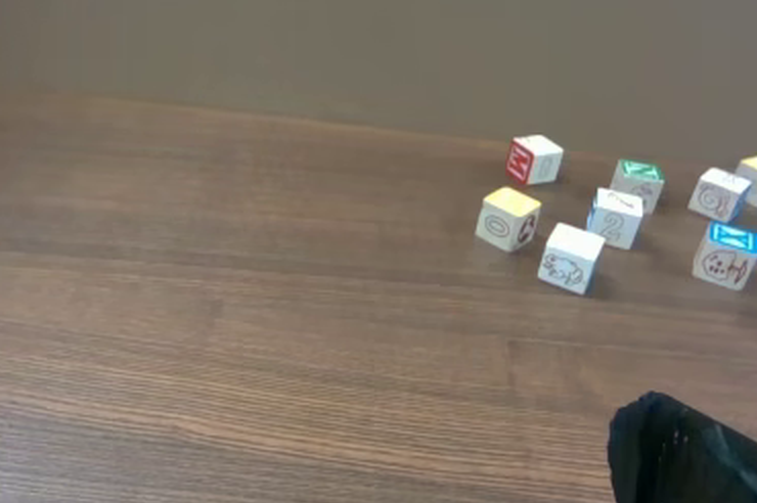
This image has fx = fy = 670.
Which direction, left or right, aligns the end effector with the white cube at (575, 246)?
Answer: right
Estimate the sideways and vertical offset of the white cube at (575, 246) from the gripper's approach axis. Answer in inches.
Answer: 6 to the right, then 5 down
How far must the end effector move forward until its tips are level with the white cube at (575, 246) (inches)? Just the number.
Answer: 11
